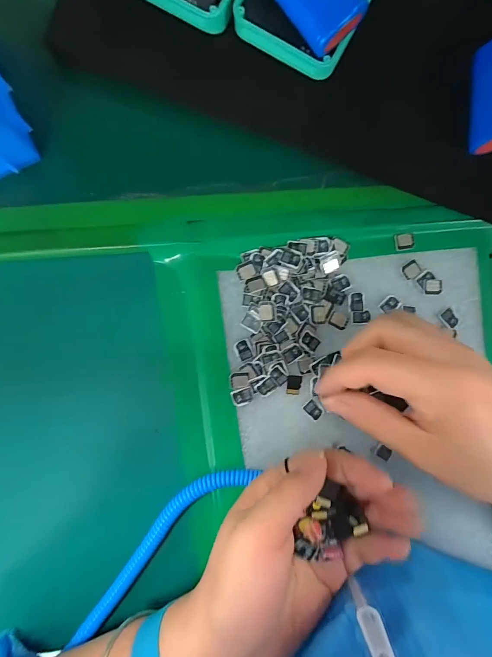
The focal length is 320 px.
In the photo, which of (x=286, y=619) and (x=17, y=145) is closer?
(x=286, y=619)

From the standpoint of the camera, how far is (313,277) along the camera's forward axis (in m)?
0.241

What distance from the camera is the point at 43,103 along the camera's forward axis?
0.223m

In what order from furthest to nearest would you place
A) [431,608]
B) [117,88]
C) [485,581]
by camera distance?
[117,88]
[485,581]
[431,608]

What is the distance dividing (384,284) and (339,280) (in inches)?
1.37

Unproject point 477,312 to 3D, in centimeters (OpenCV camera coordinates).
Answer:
(17.9, -1.3, 25.0)

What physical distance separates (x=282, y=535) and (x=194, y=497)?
0.090m

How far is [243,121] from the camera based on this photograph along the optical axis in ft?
0.797

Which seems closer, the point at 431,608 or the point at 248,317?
the point at 431,608

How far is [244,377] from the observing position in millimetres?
239

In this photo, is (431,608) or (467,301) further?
(467,301)

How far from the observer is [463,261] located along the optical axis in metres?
0.250

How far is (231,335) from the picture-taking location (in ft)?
0.792

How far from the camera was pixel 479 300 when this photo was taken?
251 mm

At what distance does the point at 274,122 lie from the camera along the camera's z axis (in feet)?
0.785

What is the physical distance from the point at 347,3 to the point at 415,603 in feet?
1.071

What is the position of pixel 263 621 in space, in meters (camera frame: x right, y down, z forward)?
(0.009, 0.146, 0.162)

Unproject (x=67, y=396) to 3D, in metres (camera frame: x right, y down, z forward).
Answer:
(-0.585, 0.221, 1.059)

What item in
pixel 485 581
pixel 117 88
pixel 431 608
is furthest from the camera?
pixel 117 88

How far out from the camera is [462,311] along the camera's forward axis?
0.816ft

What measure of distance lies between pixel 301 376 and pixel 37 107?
263 mm

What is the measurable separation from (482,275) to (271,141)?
195 millimetres
